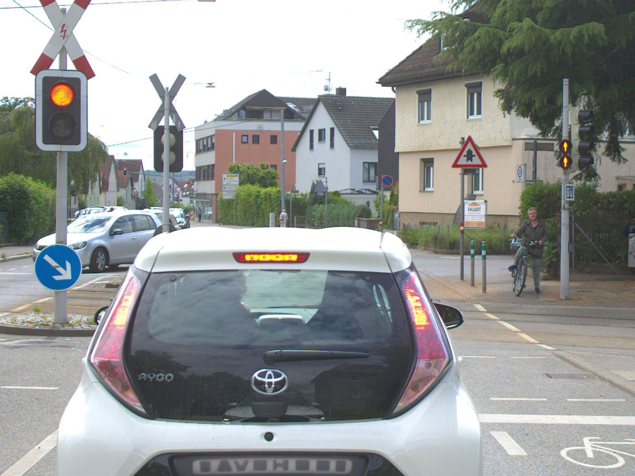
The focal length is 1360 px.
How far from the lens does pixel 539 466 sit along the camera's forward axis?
8594 mm

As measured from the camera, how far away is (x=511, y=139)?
167ft

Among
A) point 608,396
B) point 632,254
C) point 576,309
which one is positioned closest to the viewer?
point 608,396

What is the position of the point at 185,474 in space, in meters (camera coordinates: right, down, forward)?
(-0.47, 0.85, 4.93)

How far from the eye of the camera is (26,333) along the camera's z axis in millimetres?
16683

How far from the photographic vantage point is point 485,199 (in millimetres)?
50431

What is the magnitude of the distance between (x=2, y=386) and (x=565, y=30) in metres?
15.8

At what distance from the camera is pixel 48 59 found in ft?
55.1

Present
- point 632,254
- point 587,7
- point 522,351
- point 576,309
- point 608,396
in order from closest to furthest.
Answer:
point 608,396, point 522,351, point 576,309, point 587,7, point 632,254

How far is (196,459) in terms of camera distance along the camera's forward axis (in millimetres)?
4920

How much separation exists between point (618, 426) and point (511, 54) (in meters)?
17.0

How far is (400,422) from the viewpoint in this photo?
16.2 ft

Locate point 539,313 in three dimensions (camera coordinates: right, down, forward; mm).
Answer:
(3771, 1274, 23149)

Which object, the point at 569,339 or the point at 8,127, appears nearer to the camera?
the point at 569,339

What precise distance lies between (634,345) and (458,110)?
36.8 metres

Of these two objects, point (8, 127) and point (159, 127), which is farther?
point (8, 127)

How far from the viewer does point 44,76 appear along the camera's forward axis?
17.2m

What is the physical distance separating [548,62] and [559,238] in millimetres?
3347

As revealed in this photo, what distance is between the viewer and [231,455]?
4.92 meters

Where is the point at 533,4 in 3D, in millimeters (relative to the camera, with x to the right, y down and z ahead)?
(4062, -4356, 25615)

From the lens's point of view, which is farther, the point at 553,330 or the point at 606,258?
the point at 606,258

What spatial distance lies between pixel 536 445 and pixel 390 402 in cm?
471

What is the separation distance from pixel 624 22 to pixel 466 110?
1026 inches
